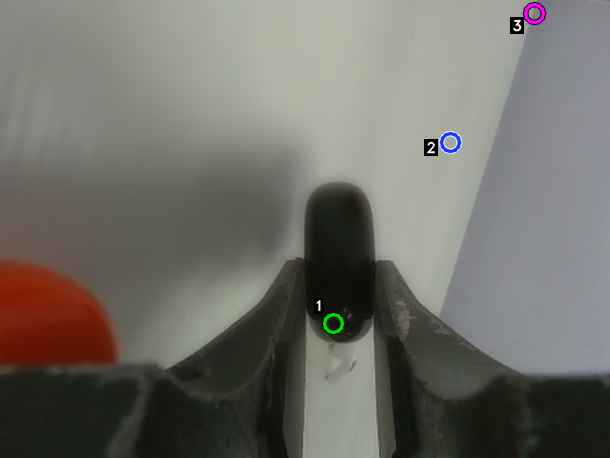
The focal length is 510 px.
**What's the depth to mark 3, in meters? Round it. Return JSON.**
{"result_m": 0.65}

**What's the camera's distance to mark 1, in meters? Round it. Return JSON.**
{"result_m": 0.14}

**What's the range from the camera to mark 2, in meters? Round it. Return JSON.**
{"result_m": 0.39}

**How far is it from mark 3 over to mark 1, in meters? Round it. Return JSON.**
{"result_m": 0.67}

